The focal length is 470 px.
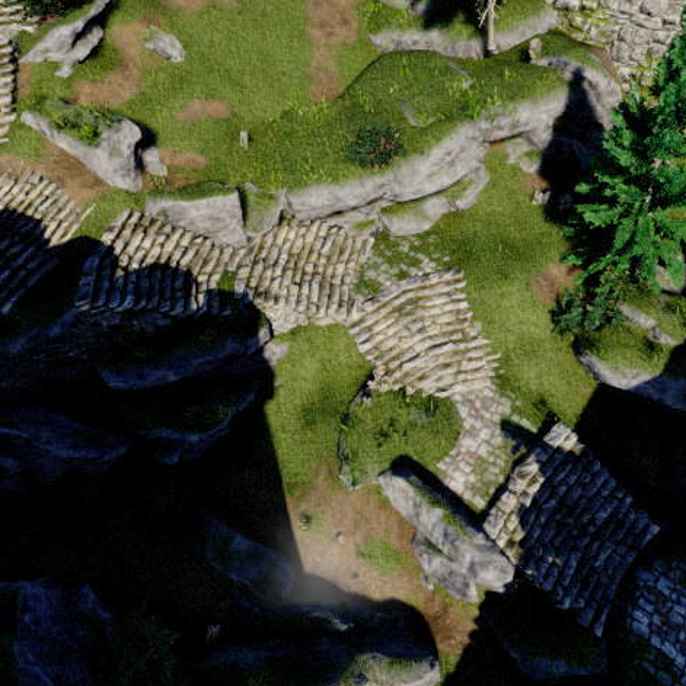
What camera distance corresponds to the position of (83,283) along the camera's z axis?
552 inches

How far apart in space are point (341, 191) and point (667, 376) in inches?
463

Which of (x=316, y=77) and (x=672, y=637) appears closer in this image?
(x=672, y=637)

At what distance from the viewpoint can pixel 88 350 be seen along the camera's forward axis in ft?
49.1

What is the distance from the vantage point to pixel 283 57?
18.1m

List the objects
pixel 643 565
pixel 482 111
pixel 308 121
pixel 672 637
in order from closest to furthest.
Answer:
pixel 672 637 < pixel 643 565 < pixel 482 111 < pixel 308 121

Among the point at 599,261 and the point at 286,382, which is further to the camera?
the point at 286,382

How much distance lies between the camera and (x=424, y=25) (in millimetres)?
17350

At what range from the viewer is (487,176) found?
1587cm

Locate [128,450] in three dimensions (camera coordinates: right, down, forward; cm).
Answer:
(-677, 340, 1610)

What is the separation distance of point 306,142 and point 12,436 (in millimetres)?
12925

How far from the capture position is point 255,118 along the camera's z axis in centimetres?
1767

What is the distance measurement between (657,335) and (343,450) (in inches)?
405

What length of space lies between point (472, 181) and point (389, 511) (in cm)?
1127

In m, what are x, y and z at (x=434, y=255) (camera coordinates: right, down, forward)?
(3.25, -3.08, 15.91)

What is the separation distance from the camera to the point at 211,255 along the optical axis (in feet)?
52.0

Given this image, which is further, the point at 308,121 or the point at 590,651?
the point at 308,121

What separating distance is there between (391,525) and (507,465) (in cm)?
385

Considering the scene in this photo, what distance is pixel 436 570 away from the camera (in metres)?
13.1

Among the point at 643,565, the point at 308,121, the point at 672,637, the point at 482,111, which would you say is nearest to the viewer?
the point at 672,637

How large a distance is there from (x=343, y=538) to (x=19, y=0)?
1985cm

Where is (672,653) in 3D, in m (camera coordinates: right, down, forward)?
(8.56, 8.02, 11.82)

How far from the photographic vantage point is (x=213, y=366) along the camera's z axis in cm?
1496
